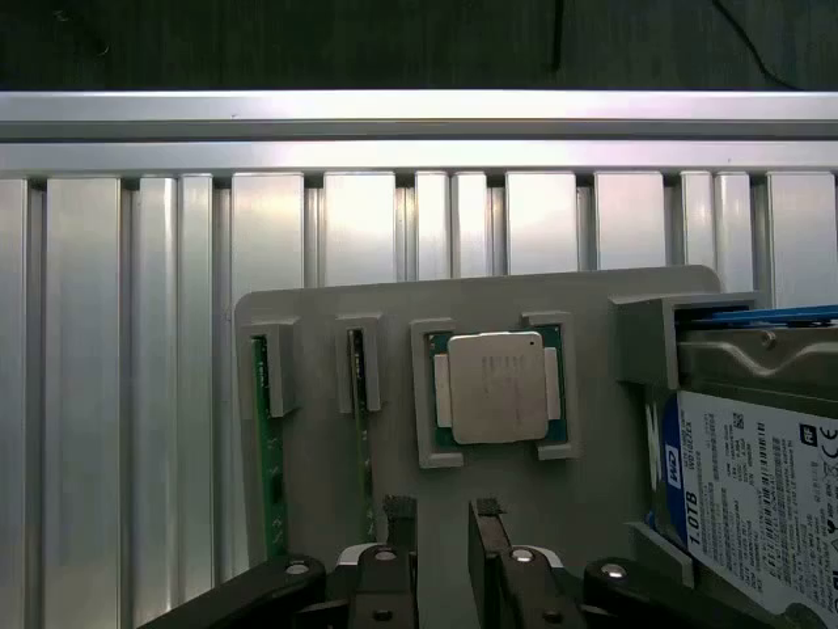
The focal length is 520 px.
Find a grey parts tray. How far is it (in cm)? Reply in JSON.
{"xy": [588, 498], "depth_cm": 21.5}
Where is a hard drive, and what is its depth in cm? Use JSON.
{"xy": [760, 484], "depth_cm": 14.4}
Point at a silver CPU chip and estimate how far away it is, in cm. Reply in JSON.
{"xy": [491, 387], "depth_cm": 20.1}
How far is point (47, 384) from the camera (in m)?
0.218
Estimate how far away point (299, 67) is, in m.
1.064
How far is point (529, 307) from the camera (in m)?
0.218
